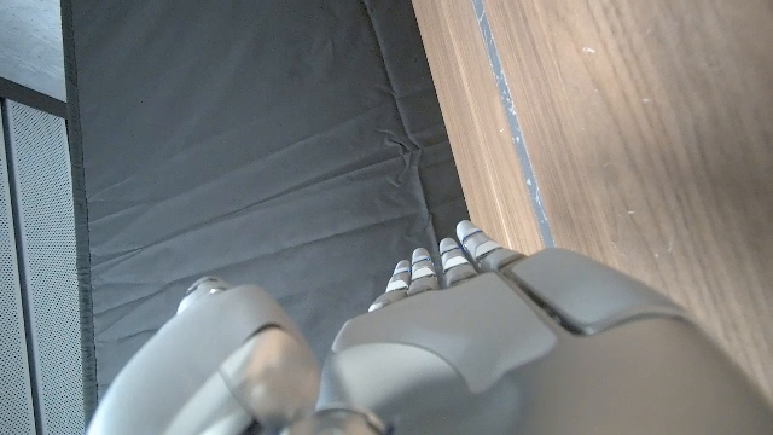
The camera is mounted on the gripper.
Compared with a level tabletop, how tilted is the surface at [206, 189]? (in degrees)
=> 89°
